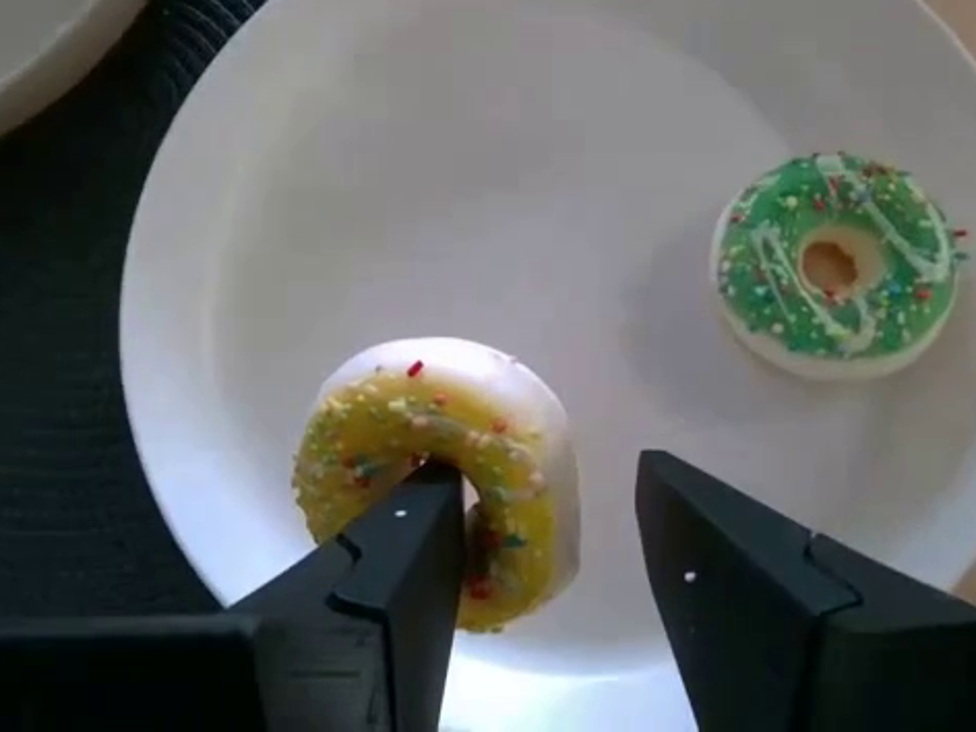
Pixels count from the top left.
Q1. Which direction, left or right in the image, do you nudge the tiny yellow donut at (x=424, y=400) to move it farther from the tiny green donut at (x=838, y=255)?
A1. left

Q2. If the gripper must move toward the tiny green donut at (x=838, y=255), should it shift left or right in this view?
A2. right

